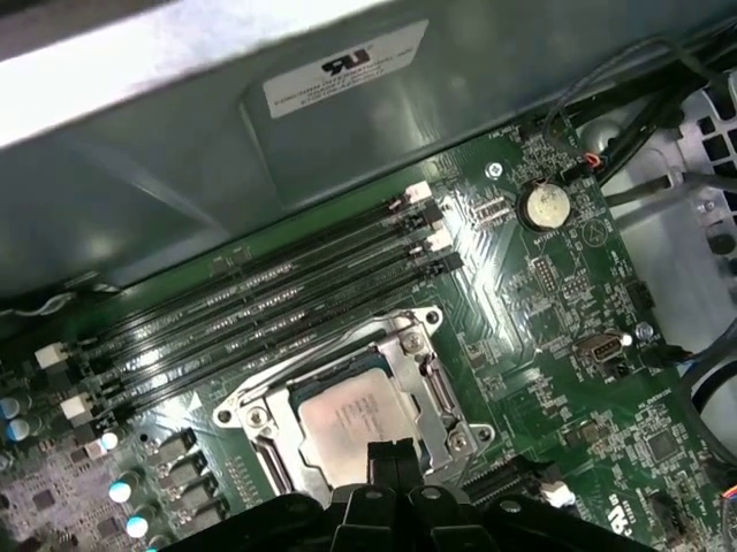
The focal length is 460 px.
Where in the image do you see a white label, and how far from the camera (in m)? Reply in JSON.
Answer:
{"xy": [347, 68], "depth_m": 0.080}

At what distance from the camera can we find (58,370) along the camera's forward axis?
162mm

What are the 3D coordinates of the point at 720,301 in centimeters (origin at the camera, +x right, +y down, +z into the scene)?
(17.9, 1.1, 22.8)

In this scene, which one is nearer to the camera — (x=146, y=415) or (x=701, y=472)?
(x=146, y=415)

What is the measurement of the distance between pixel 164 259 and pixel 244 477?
0.093m

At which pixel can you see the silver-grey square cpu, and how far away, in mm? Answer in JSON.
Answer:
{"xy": [351, 420], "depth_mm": 182}

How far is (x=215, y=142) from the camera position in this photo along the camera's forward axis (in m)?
0.087

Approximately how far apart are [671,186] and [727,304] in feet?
0.217

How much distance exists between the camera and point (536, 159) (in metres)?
0.202

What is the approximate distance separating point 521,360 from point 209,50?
0.187 m

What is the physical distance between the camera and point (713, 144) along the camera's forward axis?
213 millimetres

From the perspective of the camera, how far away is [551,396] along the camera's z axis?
201mm

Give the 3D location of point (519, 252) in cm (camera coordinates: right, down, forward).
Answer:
(6.8, -1.2, 20.1)

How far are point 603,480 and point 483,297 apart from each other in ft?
0.329

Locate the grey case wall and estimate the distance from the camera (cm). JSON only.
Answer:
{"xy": [174, 196], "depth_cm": 10.8}

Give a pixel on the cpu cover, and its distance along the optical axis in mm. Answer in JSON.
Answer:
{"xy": [425, 373], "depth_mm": 188}

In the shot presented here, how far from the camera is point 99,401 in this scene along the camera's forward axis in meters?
0.168

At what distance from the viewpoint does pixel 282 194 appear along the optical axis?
15.3cm

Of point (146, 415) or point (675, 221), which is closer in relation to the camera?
point (146, 415)

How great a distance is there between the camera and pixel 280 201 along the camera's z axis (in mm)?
164

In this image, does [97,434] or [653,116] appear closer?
[97,434]
